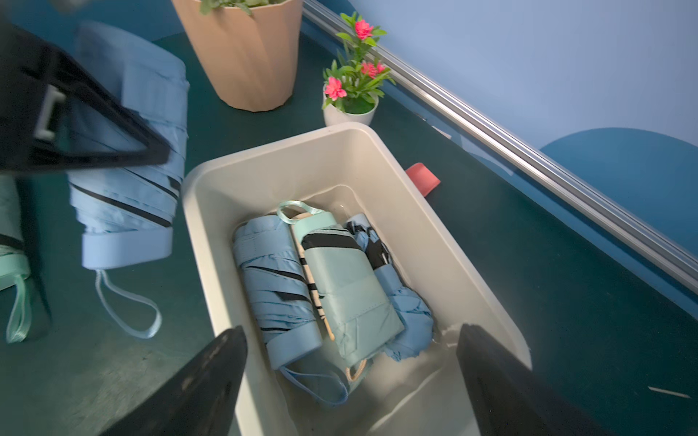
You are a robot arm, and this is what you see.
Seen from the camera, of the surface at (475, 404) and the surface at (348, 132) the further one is the surface at (348, 132).
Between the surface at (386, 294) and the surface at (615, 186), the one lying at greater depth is the surface at (615, 186).
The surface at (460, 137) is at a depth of 21 in.
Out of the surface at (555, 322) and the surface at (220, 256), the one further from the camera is the surface at (555, 322).
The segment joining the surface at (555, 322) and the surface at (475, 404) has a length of 16 in.
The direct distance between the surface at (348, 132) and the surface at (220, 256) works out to 8 in.
